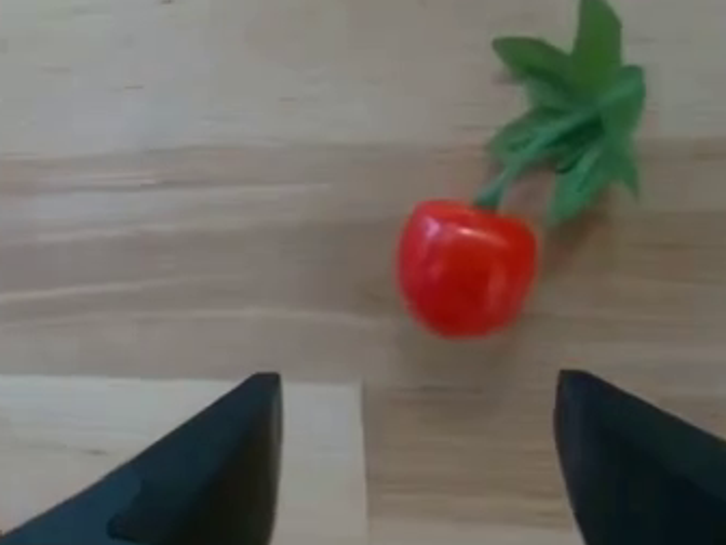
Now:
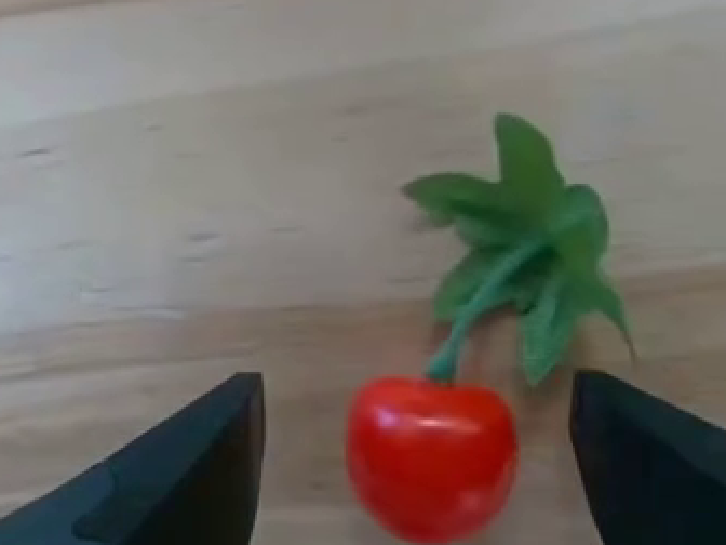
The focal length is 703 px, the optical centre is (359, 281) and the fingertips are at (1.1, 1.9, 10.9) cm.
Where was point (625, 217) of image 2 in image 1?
[663, 85]
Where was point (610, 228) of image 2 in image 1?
[646, 104]
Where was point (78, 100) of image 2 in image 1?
out of view
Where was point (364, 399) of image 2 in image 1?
[419, 215]
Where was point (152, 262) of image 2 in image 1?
[262, 99]
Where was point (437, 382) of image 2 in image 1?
[482, 208]
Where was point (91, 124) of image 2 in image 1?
out of view
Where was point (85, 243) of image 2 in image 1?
[209, 80]
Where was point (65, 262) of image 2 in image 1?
[192, 96]
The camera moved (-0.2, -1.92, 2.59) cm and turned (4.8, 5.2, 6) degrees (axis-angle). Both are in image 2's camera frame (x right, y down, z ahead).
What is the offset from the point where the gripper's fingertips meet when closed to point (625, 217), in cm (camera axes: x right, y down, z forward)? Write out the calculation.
Same point in image 1: (663, 85)
Lens distortion: small
Without the rotation = (663, 85) rotated by (-4.8, -5.2, -6) degrees = (567, 127)
Shift in y = 127 − 217 = -90 px
Pixels from centre = 127 − 281 = -154 px
Depth = (focal length × move down − pixels from centre × move ahead) ÷ shift = (703 × (-1.92) − (-154) × 2.59) ÷ (-90) = (-1349.76 − (-398.86)) ÷ (-90) = -950.9 ÷ (-90) = 10.6 cm
Right of the camera = (x − centre x) × depth ÷ focal length = (625 − 359) × 10.6 ÷ 703 = 4.0 cm
Down from the camera = (y − centre y) × depth ÷ focal length = (217 − 281) × 10.6 ÷ 703 = -1.0 cm
Offset = (right, down, depth) − fingertips = (4.0, -1.0, 10.6) − (1.1, 1.9, 10.9) = (2.9, -2.9, -0.3) cm
Would closing now pinch that exact spot? no
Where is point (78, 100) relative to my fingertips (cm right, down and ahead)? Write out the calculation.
Same point in image 1: out of view, so can't triangulate
Depth ≈ 11.5 cm
Right of the camera = (x − centre x) × depth ÷ focal length = (78 − 359) × 11.5 ÷ 703 = -4.6 cm
Down from the camera = (y − centre y) × depth ÷ focal length = (100 − 281) × 11.5 ÷ 703 = -3.0 cm
Offset = (right, down, depth) − fingertips = (-4.6, -3.0, 11.5) − (1.1, 1.9, 10.9) = (-5.7, -4.9, 0.6) cm
Would closing now pinch that exact spot? no
